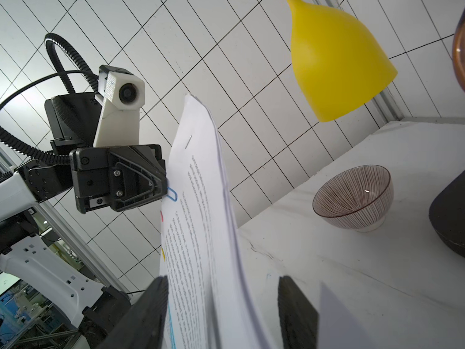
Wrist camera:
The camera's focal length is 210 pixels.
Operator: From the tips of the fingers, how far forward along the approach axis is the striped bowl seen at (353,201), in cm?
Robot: 23.0 cm along the approach axis.
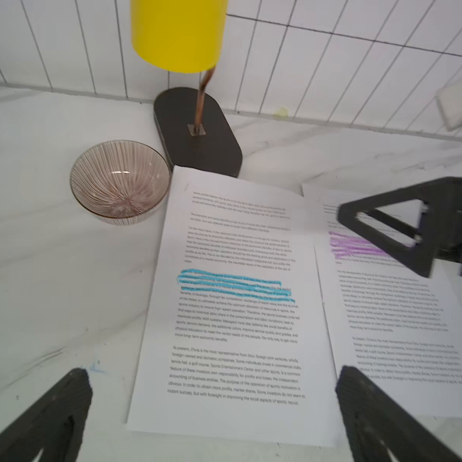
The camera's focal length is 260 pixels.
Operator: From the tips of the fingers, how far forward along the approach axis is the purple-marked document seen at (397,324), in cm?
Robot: 18.6 cm along the approach axis.
